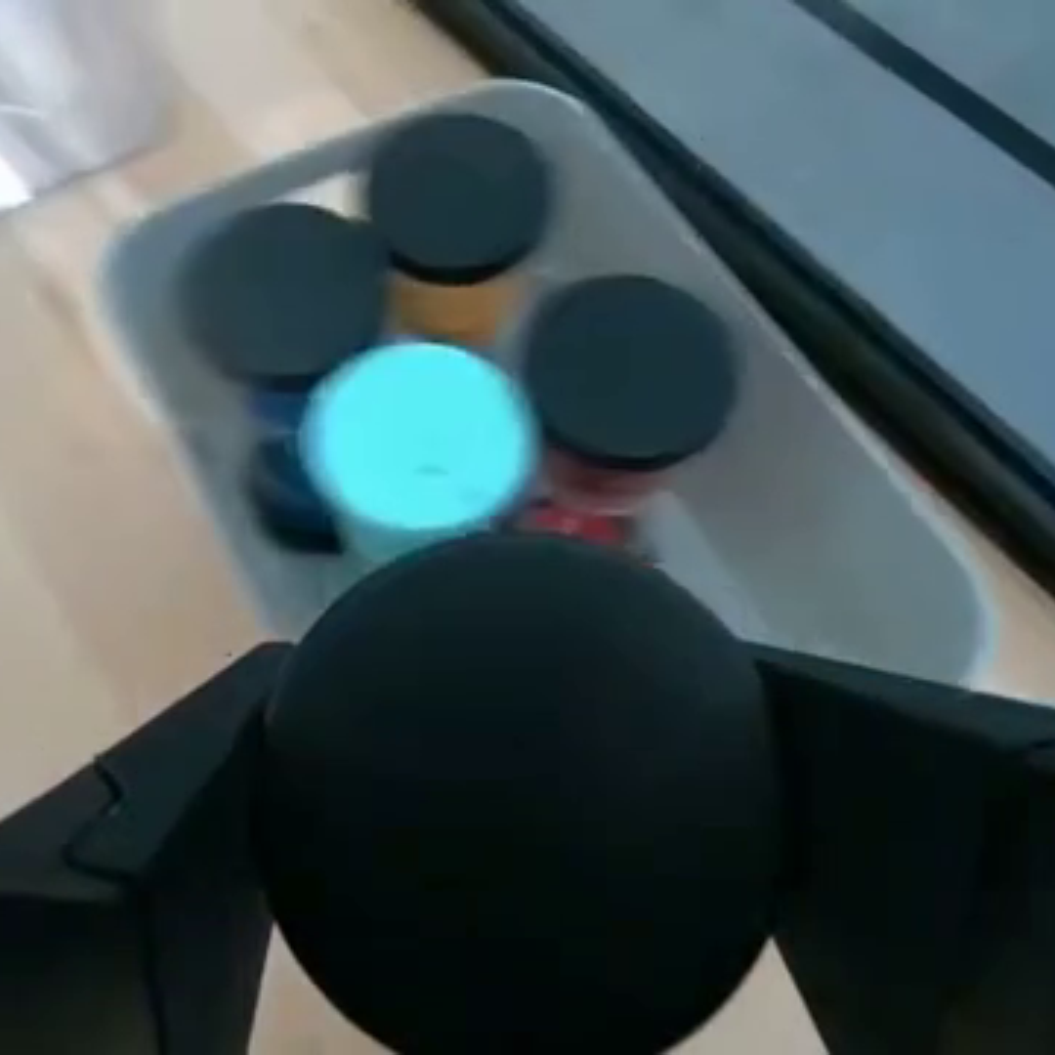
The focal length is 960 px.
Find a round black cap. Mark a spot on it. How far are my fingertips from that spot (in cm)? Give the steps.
Where the fingertips would meet: at (511, 690), depth ≈ 10.9 cm
Round black cap: at (520, 830), depth ≈ 7.8 cm
Ahead = object depth − fingertip depth = 7.8 − 10.9 = -3.1 cm
Right of the fingertips ≈ -0.2 cm
Down from the fingertips ≈ 0.6 cm
Straight-line distance = √(ahead² + right² + down²) = √((-3.1)² + (-0.2)² + 0.6²) = 3.2 cm
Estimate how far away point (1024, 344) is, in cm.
135.5
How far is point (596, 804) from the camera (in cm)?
7.8
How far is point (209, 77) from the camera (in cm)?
38.1
